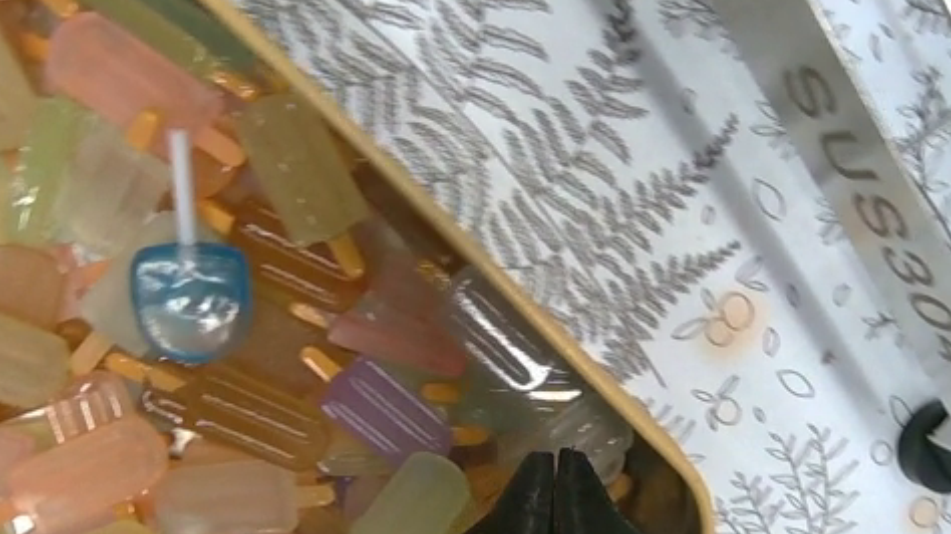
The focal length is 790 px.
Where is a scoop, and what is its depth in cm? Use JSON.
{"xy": [189, 288], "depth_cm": 15.1}
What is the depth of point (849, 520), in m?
0.20
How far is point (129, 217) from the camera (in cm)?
14.8
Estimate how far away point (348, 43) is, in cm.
15.8
